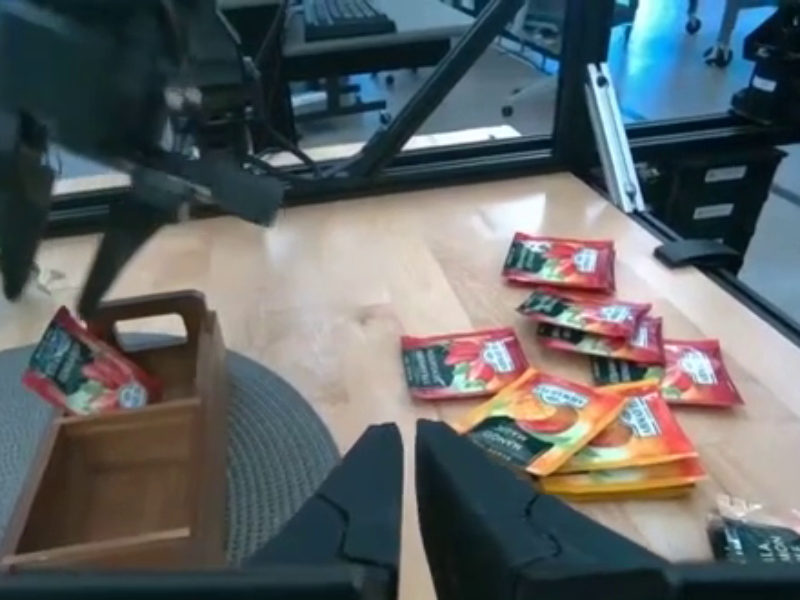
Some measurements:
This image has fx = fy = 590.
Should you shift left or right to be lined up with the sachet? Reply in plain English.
Left.
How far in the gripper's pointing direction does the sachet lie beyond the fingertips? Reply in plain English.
19.3 cm from the fingertips.
